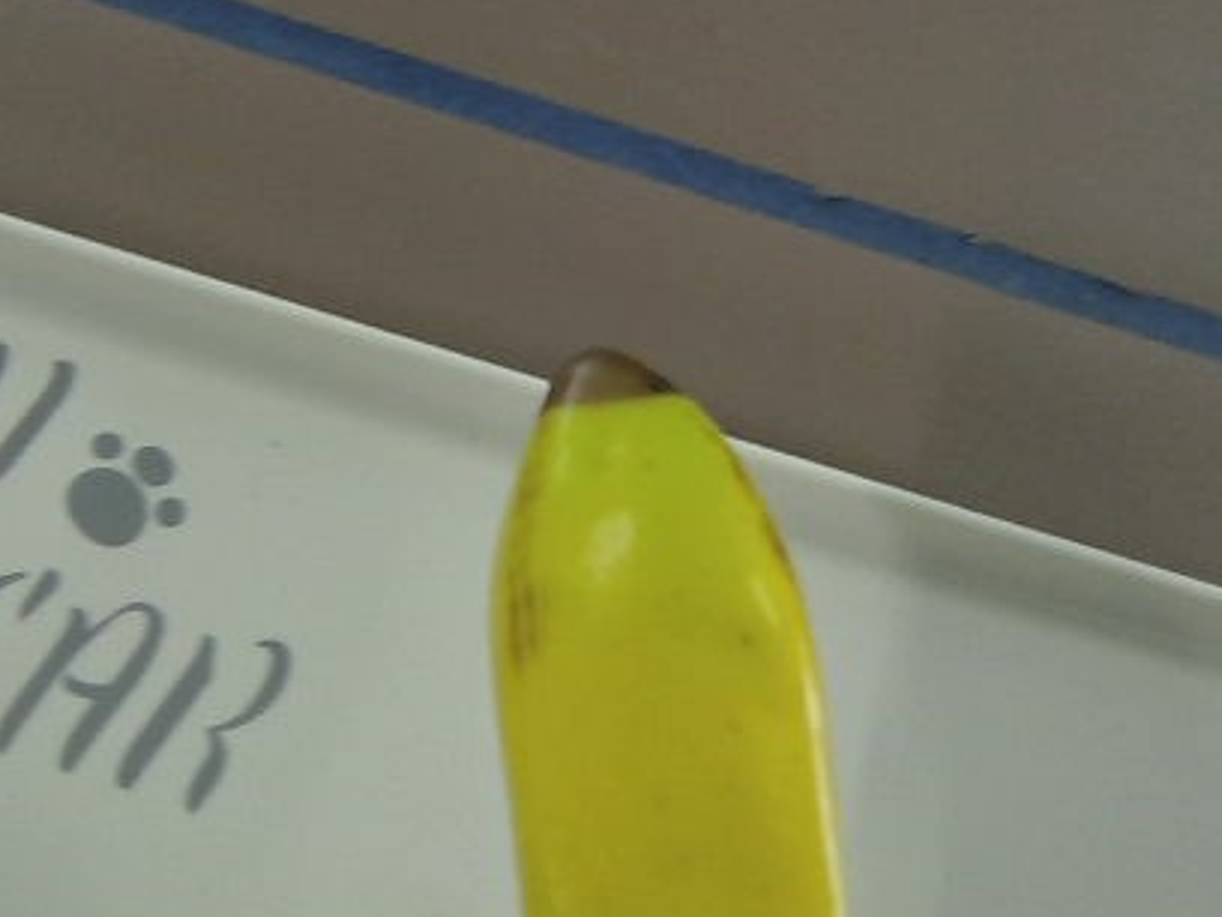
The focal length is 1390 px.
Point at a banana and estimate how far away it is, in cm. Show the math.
Position in the image: (657, 678)
Opposite edges: (499, 693), (815, 661)
Apparent size = √((815 − 499)² + (693 − 661)²) = 318 px
Actual size ≈ 3.2 cm
Distance = focal length × actual size / apparent size = 1390 × 3.2 / 318 = 14.0 cm
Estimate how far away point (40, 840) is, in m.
0.222
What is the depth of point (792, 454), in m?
0.263
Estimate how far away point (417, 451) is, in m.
0.251
